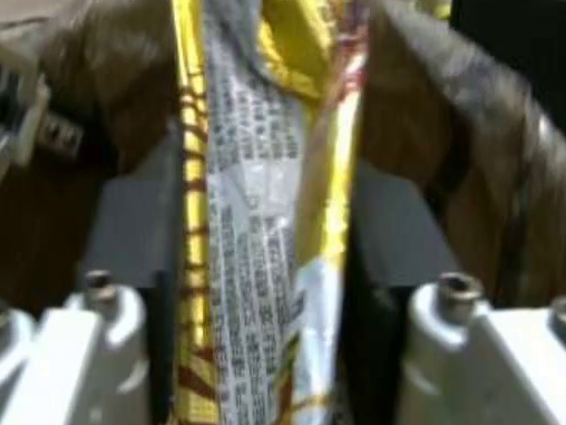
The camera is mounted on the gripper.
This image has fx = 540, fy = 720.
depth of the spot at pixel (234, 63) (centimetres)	12.0
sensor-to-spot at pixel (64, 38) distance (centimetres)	19.9
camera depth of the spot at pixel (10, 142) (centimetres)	17.0
